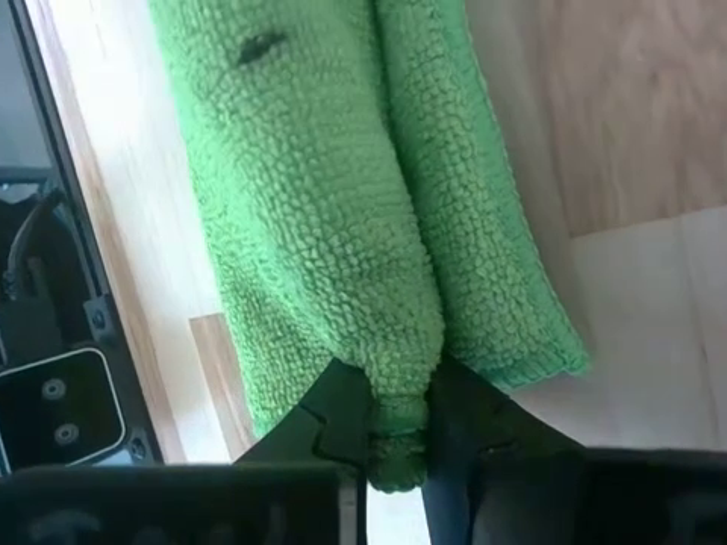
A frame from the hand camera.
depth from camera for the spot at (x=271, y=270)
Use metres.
About 0.097 metres.
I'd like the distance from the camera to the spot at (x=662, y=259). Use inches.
Somewhere near 3.4 inches.
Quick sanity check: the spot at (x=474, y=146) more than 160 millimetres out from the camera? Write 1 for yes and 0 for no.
0
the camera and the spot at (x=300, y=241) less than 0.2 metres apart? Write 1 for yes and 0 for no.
1
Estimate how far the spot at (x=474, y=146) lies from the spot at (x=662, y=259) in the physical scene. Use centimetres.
About 3.8 centimetres.
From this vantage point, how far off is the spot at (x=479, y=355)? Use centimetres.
Roughly 9.6 centimetres from the viewpoint.
